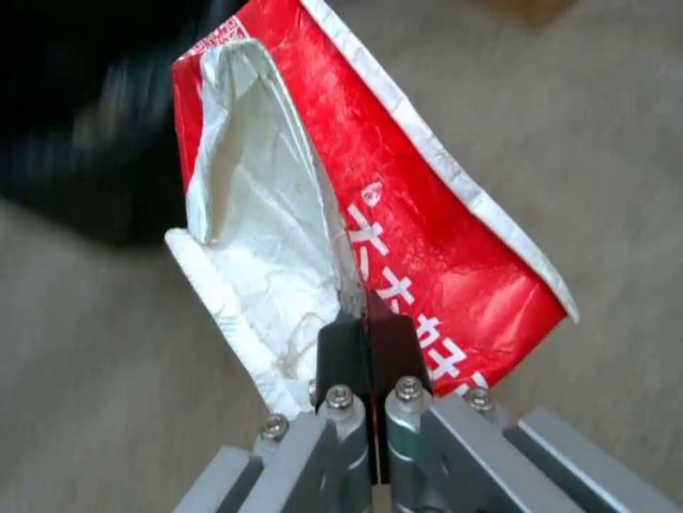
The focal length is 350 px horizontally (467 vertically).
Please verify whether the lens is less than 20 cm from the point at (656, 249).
No.

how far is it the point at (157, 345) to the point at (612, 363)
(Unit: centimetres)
Around 41.8 cm.

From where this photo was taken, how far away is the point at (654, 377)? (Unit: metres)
Around 0.274 m.

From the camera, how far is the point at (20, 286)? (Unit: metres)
Around 0.432 m.

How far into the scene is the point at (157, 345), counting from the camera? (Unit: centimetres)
Around 35.7 cm.

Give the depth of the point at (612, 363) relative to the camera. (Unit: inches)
Around 11.2 in.

